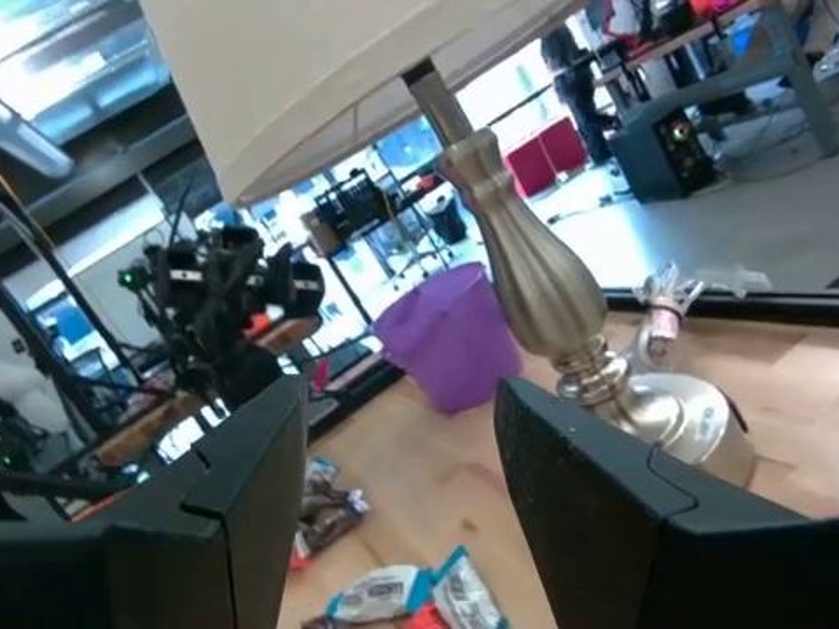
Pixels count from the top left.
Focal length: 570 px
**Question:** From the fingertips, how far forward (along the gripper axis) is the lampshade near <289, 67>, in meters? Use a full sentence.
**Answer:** Along where the gripper points, the separation between its tips and the lampshade near <289, 67> is 0.146 m.

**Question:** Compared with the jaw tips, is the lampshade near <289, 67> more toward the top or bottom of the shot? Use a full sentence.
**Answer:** The lampshade near <289, 67> is closer to the top edge than the jaw tips.

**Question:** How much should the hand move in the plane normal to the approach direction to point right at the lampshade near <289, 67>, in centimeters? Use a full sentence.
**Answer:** The in-plane displacement from the gripper axis to the lampshade near <289, 67> amounts to 4.0 cm left and 6.7 cm up.

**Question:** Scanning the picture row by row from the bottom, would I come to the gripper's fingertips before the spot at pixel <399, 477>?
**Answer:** No.

